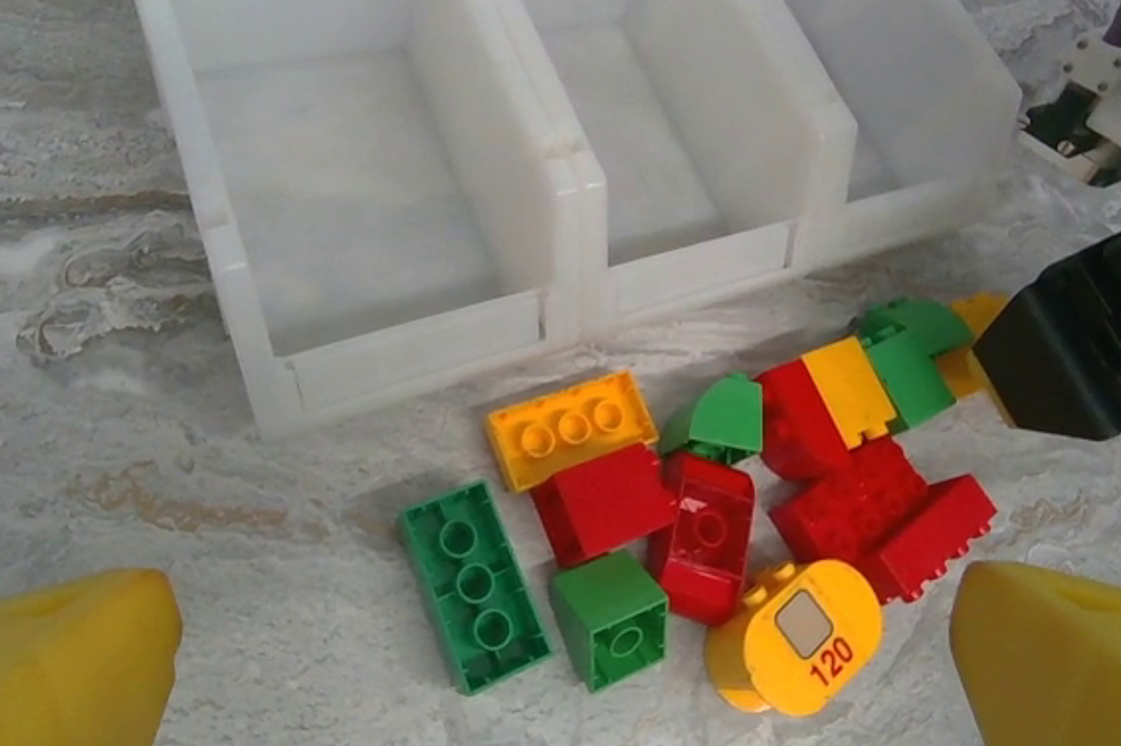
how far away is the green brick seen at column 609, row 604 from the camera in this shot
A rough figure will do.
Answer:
10 inches
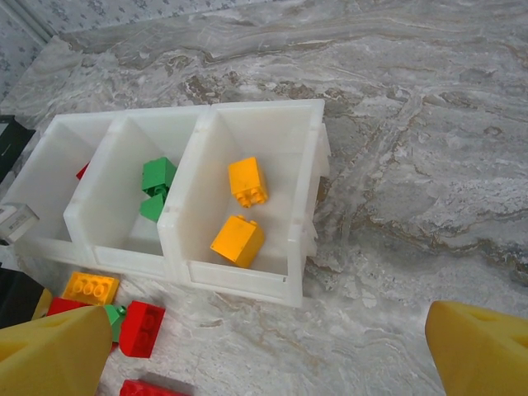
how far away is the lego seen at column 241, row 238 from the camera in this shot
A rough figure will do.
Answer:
12 inches
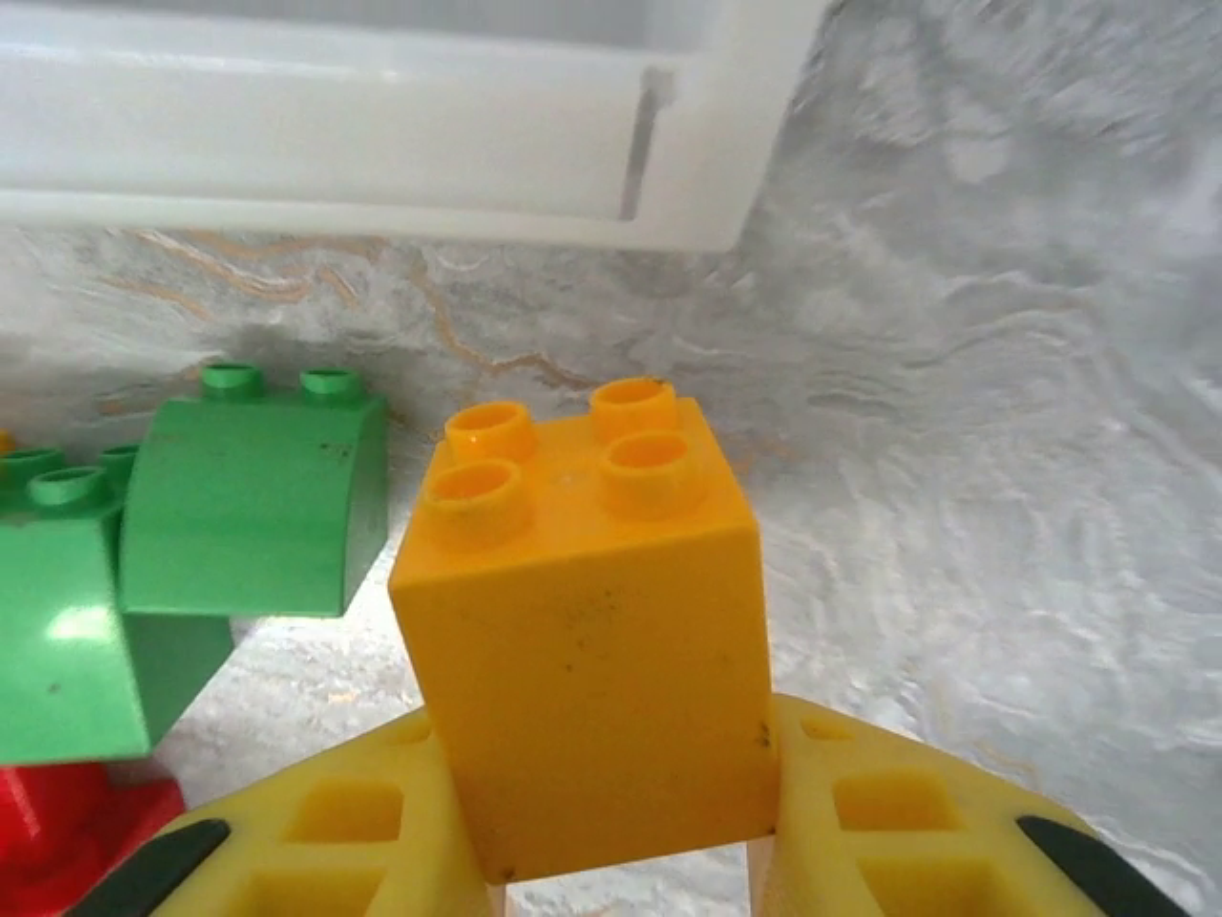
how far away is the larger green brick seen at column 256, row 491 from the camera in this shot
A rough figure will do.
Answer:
4 inches
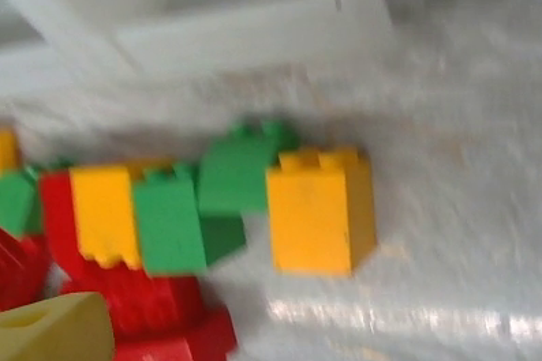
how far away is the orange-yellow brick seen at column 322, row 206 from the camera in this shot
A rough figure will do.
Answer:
8 inches
